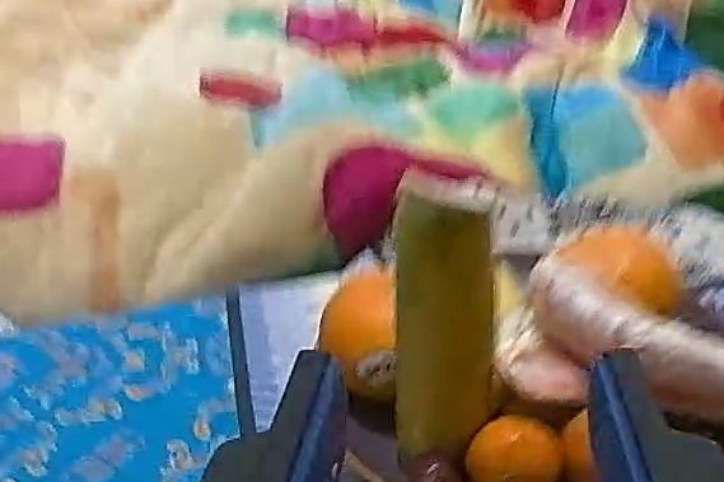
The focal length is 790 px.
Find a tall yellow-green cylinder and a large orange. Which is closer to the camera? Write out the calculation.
Tall yellow-green cylinder: at (440, 319), depth ≈ 27.0 cm
Large orange: at (358, 330), depth ≈ 31.0 cm
Compare the depths: 27.0 < 31.0
Answer: tall yellow-green cylinder
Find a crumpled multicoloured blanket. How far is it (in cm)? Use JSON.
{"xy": [340, 106], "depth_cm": 65.4}
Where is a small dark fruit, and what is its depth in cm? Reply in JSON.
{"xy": [433, 475], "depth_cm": 26.5}
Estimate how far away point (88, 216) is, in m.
0.551
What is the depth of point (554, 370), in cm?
28.4
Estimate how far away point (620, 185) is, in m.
0.687
